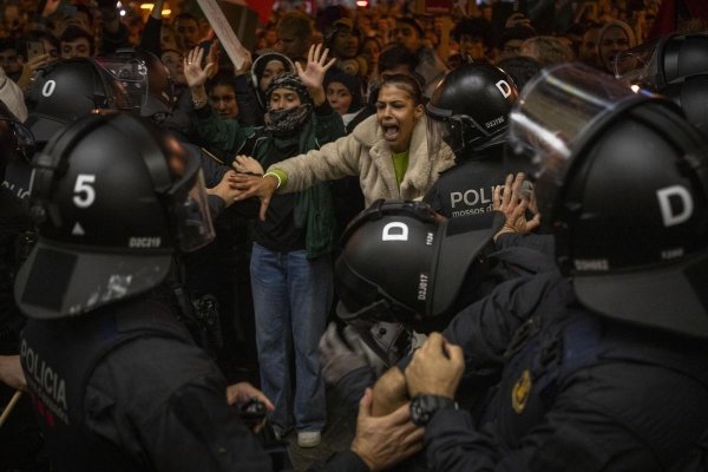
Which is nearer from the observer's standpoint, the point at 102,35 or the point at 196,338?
the point at 196,338

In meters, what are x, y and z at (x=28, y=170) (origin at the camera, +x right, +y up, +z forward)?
(-1.42, 0.29, 3.86)

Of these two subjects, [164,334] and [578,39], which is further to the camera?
[578,39]

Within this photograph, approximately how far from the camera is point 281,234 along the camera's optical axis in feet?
18.2

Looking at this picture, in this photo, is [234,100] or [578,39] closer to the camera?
[234,100]

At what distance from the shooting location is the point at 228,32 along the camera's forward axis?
6238 mm

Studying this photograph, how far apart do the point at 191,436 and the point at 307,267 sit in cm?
354

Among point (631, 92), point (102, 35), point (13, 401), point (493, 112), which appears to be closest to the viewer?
point (631, 92)

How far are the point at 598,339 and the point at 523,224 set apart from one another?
1.90 m

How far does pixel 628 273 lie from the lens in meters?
2.02

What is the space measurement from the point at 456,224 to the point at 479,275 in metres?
0.19

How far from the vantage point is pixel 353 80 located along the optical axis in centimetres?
711

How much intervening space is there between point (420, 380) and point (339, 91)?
16.3ft

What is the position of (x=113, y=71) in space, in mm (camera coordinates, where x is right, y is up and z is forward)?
(-1271, 872, 4668)

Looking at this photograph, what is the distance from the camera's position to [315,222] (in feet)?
18.0

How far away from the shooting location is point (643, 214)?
198cm

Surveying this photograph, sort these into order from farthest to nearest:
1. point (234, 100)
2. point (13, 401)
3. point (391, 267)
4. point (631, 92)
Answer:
1. point (234, 100)
2. point (13, 401)
3. point (391, 267)
4. point (631, 92)

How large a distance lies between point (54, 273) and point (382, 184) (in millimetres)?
2910

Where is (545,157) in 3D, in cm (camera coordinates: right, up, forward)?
(48, 20, 220)

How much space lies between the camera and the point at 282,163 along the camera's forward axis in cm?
507

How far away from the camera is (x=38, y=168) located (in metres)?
2.23

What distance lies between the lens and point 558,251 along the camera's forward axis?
2.13m

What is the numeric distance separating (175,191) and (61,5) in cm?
818
